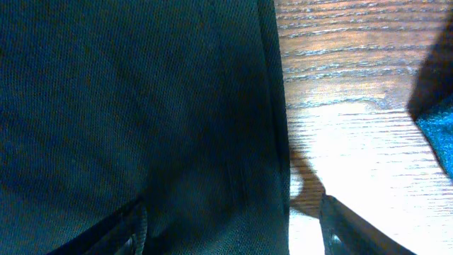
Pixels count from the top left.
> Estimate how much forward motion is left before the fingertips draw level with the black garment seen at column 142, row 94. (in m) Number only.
0.010
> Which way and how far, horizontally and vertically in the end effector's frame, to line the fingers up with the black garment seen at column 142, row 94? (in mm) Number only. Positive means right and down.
(-30, -47)
